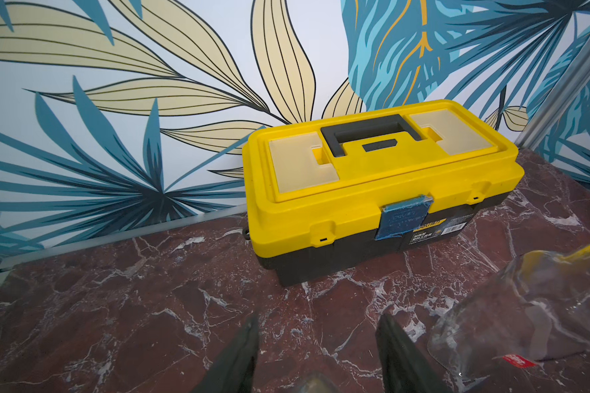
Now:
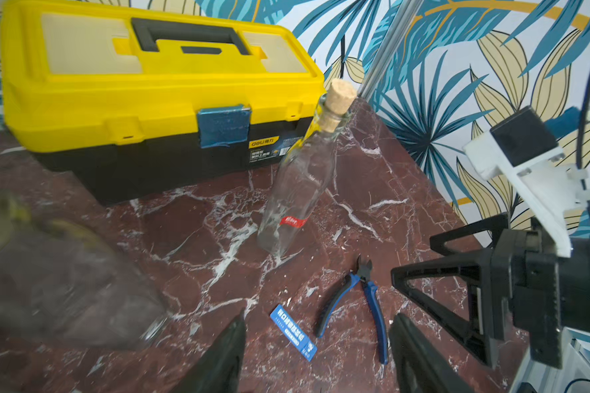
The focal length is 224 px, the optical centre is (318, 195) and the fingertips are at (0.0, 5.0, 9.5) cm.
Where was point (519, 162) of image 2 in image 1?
out of view
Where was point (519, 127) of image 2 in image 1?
out of view
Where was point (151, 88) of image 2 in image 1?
[349, 195]
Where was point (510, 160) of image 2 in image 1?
out of view
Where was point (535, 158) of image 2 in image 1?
out of view
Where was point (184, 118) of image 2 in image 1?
[371, 217]
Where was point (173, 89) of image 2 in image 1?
[365, 192]
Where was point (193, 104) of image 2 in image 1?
[378, 201]
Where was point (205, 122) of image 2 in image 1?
[387, 219]
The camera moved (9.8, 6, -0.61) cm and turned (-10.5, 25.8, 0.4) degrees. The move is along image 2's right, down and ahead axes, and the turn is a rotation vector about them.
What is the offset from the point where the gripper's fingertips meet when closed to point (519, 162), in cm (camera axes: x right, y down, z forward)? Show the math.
Match in image 1: out of view, so can't triangulate
Depth: about 15.3 cm
Right of the camera: about 13.7 cm
Down from the camera: about -2.1 cm
Offset = (right, down, depth) - fingertips = (13.7, -2.1, 15.3) - (0.0, 5.0, 9.5) = (13.7, -7.1, 5.8) cm
Would closing now pinch that exact spot? no
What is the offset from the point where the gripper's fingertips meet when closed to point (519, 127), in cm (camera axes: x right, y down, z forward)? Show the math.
Match in image 1: out of view, so can't triangulate
Depth: about 15.2 cm
Right of the camera: about 13.7 cm
Down from the camera: about -4.3 cm
Offset = (right, down, depth) - fingertips = (13.7, -4.3, 15.2) - (0.0, 5.0, 9.5) = (13.7, -9.3, 5.7) cm
Would closing now pinch that exact spot? no
